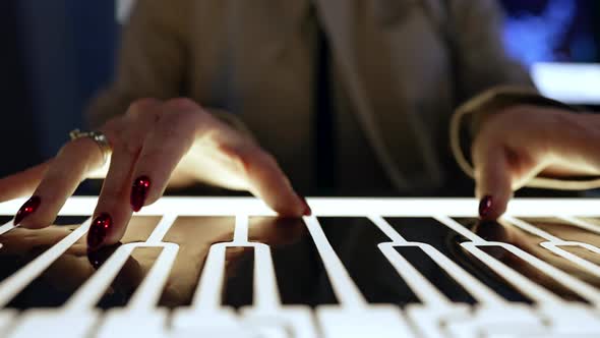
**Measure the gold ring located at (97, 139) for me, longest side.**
2.0 centimeters

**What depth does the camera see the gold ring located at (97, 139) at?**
37.0 centimeters

